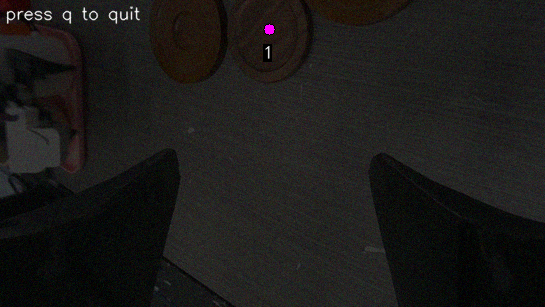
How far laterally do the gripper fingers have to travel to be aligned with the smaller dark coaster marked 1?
left: 0.6 cm
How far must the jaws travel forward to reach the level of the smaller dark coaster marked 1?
approx. 17.8 cm
